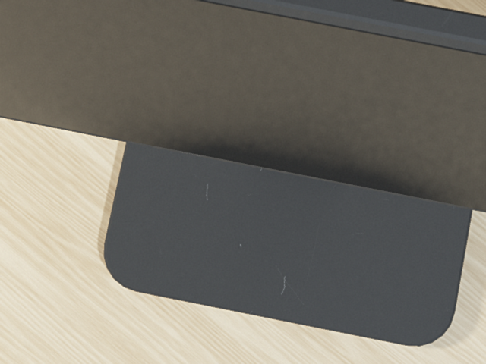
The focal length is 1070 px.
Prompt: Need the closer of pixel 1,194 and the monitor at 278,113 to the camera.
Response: the monitor at 278,113

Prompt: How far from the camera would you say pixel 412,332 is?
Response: 653 mm

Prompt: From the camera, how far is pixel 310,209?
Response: 663 mm

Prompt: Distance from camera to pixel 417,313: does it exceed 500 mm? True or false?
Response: true

